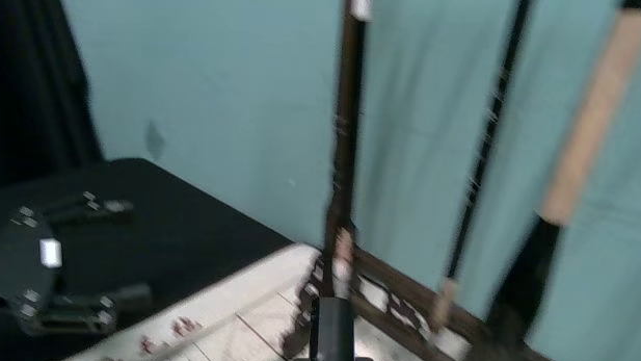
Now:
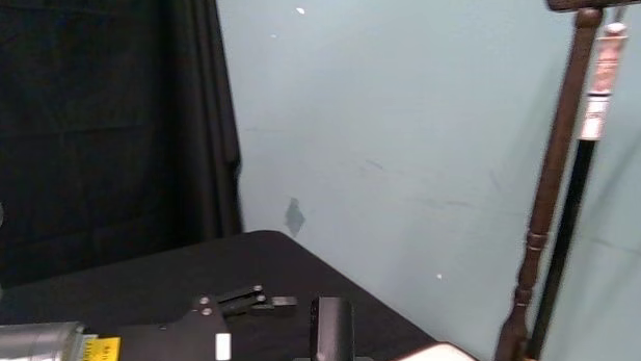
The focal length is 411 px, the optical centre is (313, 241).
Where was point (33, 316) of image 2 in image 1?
out of view
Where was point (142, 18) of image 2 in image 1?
out of view
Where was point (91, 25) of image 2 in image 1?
out of view
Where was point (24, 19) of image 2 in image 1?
out of view
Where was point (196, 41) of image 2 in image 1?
out of view
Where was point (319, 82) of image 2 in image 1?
out of view
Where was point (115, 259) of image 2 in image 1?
out of view
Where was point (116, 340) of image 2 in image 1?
out of view
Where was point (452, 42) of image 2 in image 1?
out of view
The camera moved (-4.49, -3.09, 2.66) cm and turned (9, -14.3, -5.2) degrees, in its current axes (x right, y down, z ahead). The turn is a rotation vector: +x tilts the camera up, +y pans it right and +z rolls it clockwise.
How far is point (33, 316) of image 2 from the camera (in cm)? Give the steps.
In image 1: out of view, so can't triangulate
Depth by eye ≈ 55.0 cm
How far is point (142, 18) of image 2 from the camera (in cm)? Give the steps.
In image 1: out of view, so can't triangulate
Depth by eye ≈ 74.4 cm
